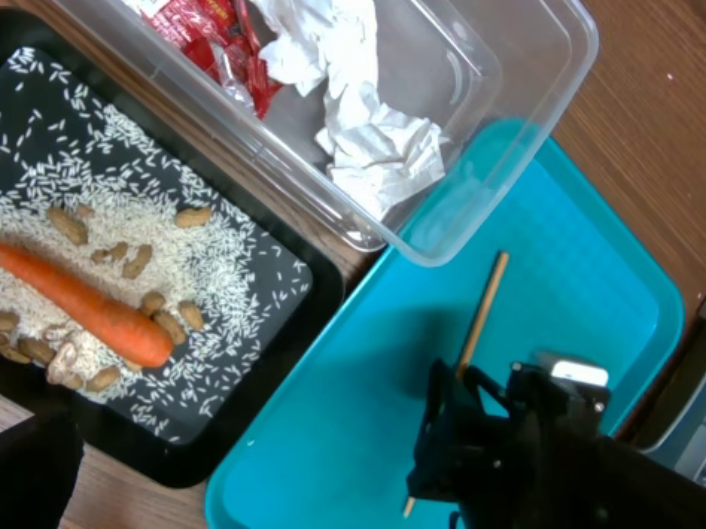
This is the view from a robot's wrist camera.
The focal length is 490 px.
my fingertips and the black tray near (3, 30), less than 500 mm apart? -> yes
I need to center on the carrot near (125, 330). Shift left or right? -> left
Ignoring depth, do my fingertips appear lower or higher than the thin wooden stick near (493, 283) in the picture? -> lower
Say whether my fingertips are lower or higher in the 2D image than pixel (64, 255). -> lower
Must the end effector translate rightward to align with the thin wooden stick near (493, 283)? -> yes
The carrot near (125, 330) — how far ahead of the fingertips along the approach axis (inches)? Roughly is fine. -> 7
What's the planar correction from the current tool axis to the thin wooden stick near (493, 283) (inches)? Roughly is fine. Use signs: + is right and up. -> [6, -5]
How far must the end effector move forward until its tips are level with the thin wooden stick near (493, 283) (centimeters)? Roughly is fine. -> 29
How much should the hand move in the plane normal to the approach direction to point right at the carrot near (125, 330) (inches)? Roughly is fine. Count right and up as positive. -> [-5, -4]
